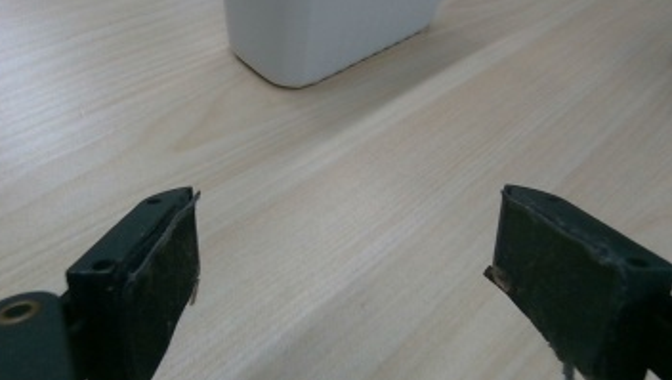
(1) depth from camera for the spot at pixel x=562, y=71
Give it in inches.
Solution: 11.4 in.
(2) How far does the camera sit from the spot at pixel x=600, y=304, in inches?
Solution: 2.8 in.
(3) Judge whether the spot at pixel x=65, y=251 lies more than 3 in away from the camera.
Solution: Yes.
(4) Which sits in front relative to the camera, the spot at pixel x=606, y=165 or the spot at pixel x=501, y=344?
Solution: The spot at pixel x=501, y=344.
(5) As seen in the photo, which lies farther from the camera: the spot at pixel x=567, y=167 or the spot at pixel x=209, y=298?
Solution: The spot at pixel x=567, y=167.
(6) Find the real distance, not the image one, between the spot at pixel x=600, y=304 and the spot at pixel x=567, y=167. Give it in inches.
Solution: 7.0 in.
